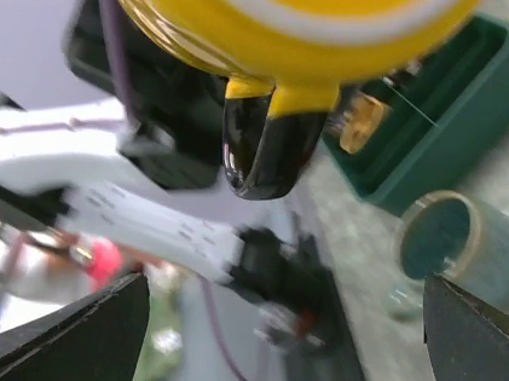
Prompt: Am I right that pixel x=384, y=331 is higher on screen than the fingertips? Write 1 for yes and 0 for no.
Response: 0

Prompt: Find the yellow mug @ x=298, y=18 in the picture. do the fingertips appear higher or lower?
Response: lower

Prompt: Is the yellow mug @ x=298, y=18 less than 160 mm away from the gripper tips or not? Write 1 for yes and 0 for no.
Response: 1

